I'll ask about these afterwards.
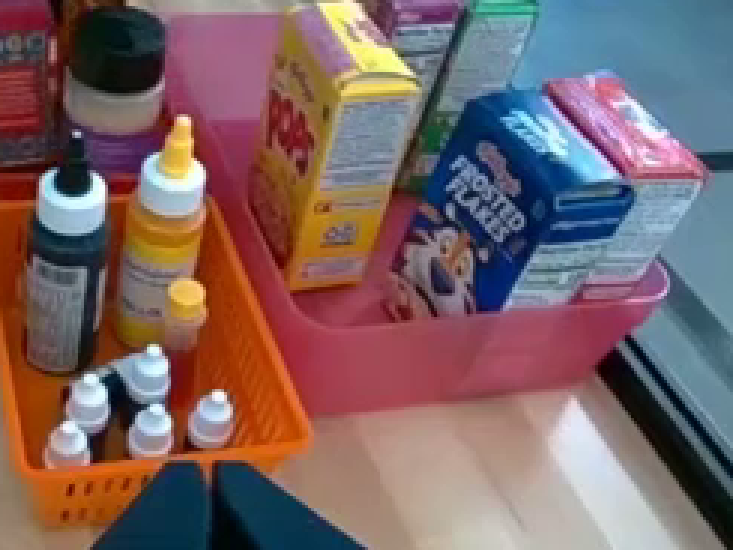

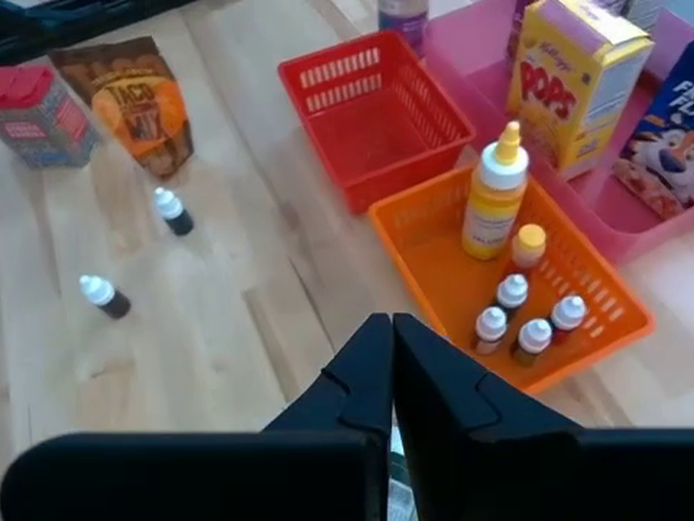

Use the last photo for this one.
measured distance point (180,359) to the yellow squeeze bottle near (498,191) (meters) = 0.247
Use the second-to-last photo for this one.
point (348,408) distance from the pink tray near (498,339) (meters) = 0.072
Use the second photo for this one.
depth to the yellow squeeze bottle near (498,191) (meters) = 0.284
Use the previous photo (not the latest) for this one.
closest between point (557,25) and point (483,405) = point (483,405)
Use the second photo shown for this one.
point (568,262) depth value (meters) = 0.305
